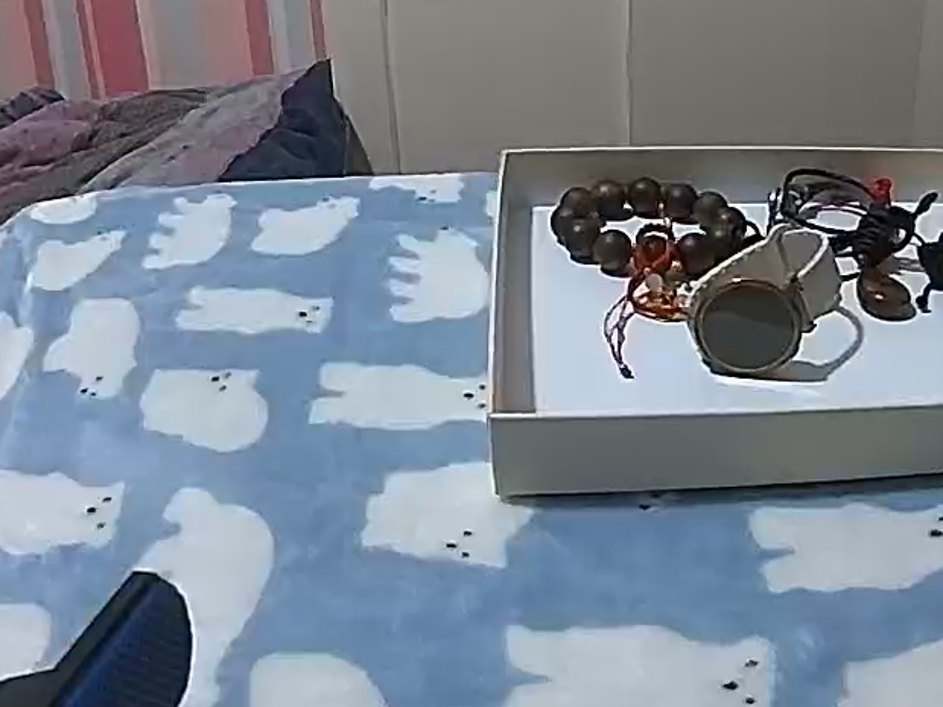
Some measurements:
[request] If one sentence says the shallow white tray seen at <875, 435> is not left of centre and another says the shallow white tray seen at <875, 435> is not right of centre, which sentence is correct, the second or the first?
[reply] the first
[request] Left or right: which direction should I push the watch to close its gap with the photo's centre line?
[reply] left
